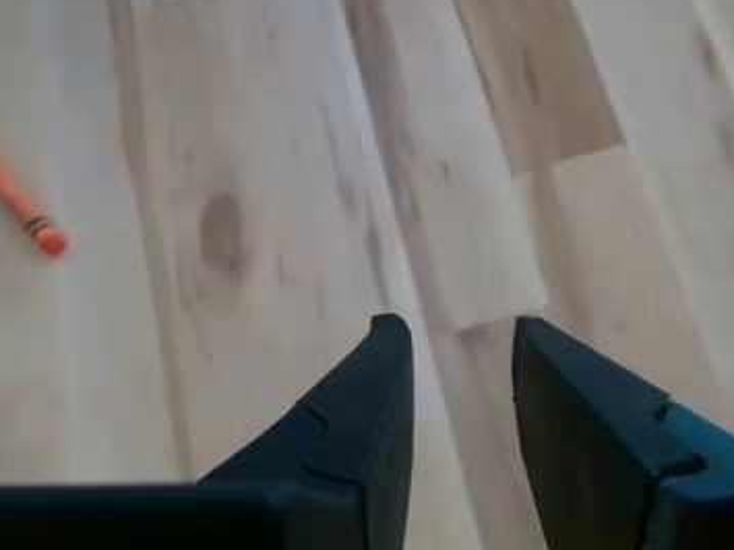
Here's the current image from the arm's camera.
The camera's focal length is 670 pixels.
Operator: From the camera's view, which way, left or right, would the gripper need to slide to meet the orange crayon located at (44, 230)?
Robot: left
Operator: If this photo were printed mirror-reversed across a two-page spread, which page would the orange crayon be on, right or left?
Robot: right
